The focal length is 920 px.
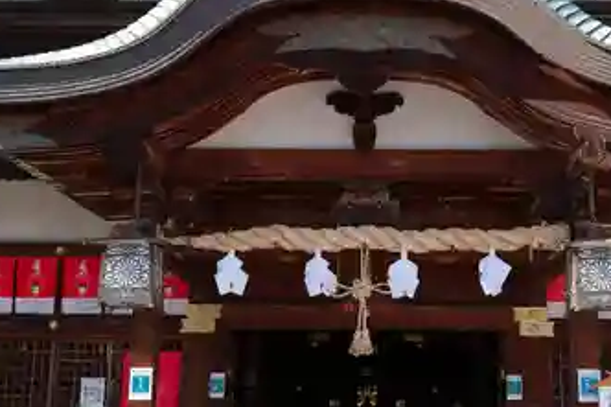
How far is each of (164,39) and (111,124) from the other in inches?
31.9

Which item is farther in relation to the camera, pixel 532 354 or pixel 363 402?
pixel 363 402

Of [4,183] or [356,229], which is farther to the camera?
[4,183]

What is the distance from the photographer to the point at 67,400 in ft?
34.3

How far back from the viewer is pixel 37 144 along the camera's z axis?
7002mm

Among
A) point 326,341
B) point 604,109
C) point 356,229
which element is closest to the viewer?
point 604,109

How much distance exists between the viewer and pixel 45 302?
34.1 feet

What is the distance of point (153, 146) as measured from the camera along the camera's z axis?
293 inches

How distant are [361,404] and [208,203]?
959cm

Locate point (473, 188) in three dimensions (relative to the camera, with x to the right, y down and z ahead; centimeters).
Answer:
(163, -14, 885)

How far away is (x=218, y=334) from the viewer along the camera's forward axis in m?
10.5

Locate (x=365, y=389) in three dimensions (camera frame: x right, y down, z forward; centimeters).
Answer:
(115, 354, 1781)

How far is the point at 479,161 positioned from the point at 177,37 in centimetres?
268

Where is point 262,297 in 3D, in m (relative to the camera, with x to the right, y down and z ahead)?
(-0.48, 1.05, 10.46)

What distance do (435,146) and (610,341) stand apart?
148 inches

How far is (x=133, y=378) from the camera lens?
7692mm

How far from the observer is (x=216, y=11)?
656cm

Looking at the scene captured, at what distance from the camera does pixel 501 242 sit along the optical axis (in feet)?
25.8

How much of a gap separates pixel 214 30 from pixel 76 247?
468 centimetres

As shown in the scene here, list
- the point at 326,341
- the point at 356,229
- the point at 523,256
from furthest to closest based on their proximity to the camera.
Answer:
the point at 326,341
the point at 523,256
the point at 356,229

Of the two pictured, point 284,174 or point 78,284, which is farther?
point 78,284

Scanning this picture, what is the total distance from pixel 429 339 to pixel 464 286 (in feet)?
23.9

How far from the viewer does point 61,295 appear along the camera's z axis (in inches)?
410
